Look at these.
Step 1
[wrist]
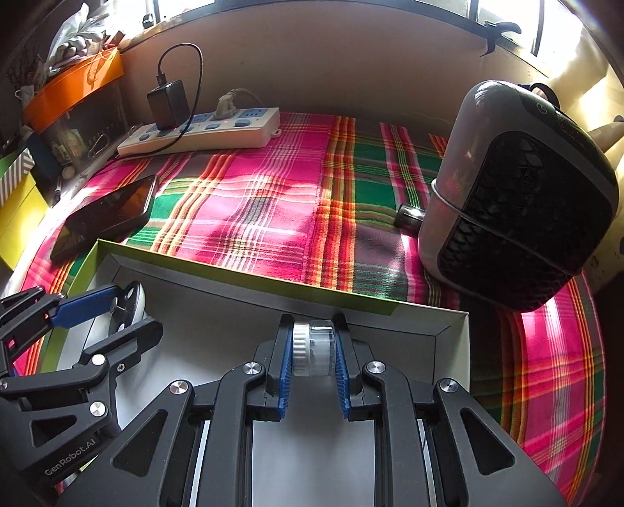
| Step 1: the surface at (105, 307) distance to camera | 4.5 inches |
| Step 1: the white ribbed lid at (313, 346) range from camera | 3.8 inches |
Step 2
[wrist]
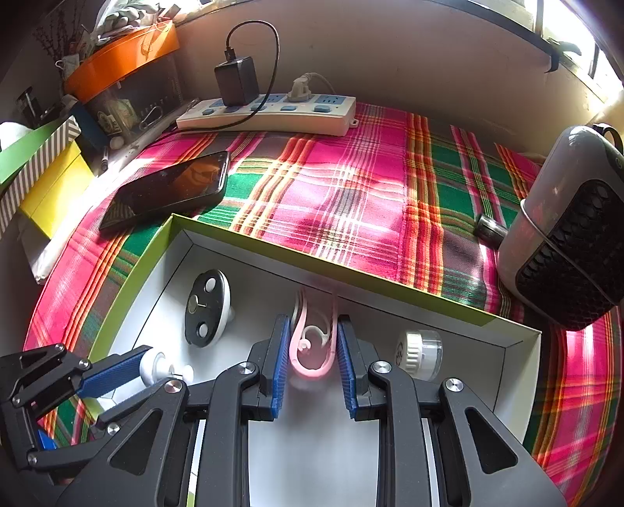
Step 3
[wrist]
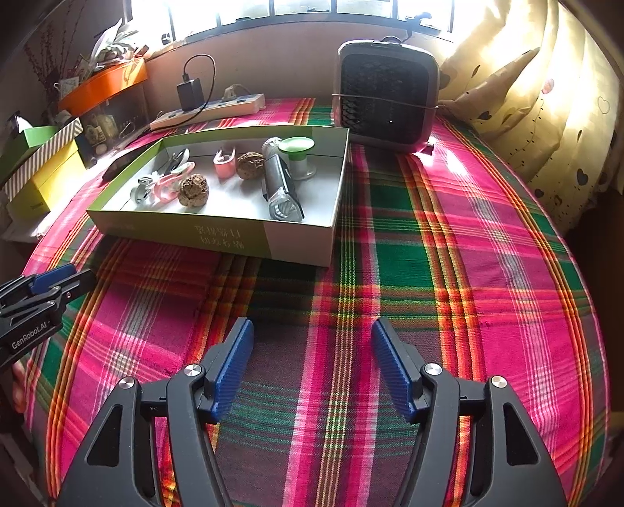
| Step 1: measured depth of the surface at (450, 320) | 4.1 inches |
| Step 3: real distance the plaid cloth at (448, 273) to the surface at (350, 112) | 7.9 inches |
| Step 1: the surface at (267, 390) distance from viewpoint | 2.8 inches |
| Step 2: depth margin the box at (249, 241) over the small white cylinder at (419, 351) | 1.3 inches |
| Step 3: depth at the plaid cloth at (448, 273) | 5.7 inches |
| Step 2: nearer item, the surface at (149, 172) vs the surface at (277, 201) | The surface at (277, 201) |
